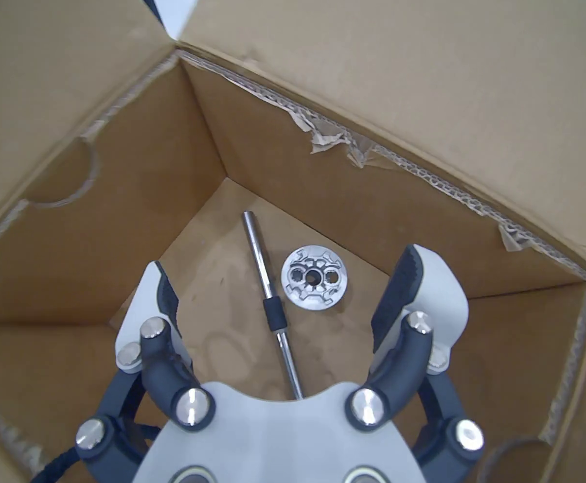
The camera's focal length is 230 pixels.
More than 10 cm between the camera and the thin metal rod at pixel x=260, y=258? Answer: yes
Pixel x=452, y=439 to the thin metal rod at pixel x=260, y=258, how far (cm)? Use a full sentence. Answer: The vector from pixel x=452, y=439 to the thin metal rod at pixel x=260, y=258 has a length of 21.1 cm.
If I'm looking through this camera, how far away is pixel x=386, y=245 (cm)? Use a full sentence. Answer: Relative to the camera, pixel x=386, y=245 sits at a depth of 20.5 cm.
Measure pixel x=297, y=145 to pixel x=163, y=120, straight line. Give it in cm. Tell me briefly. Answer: Straight-line distance, pixel x=297, y=145 to pixel x=163, y=120: 10.4 cm.
